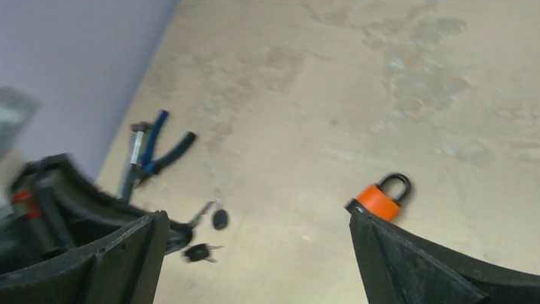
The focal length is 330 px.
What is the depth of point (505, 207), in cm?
31.4
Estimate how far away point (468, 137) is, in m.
0.353
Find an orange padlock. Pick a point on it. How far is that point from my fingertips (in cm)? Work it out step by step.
Where the fingertips would meet: at (258, 233), depth ≈ 14.6 cm
Orange padlock: at (373, 201), depth ≈ 35.9 cm
Ahead = object depth - fingertip depth = 35.9 - 14.6 = 21.3 cm
Right of the fingertips ≈ 12.2 cm
Down from the fingertips ≈ 1.8 cm
Total distance = √(ahead² + right² + down²) = √(21.3² + 12.2² + 1.8²) = 24.6 cm
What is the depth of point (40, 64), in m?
0.601
